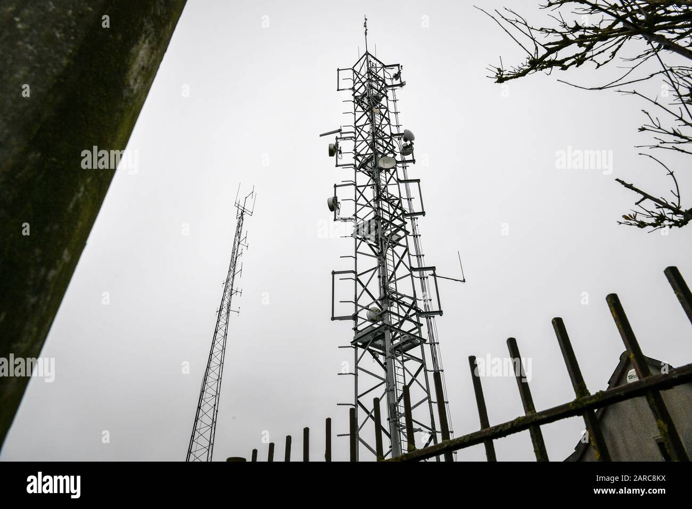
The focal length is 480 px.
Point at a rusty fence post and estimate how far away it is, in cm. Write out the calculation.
Position in the image: (643, 374)
Edge pixels: (611, 294), (680, 460)
Size in pixels = √((680 - 611)² + (460 - 294)²) = 180 px
Real size ≈ 32.0 cm
Distance = focal length × real size / size in pixels = 480 × 32.0 / 180 = 85.3 cm
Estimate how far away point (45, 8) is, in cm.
43.4
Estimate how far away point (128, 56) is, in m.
0.478
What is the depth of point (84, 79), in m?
0.436
